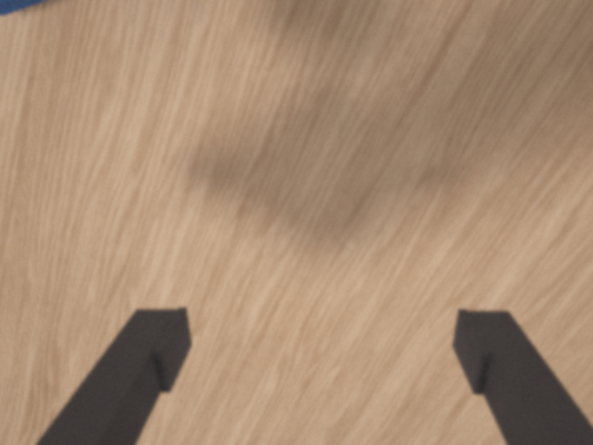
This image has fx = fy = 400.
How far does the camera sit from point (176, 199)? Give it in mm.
259 millimeters or so.
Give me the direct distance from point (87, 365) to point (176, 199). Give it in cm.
Roughly 16.0 centimeters.
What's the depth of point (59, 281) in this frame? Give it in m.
About 0.285 meters.
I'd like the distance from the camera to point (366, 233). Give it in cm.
Its depth is about 26.4 centimeters.
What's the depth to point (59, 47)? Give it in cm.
Close to 22.5 centimeters.
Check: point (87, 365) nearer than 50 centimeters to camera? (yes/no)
yes
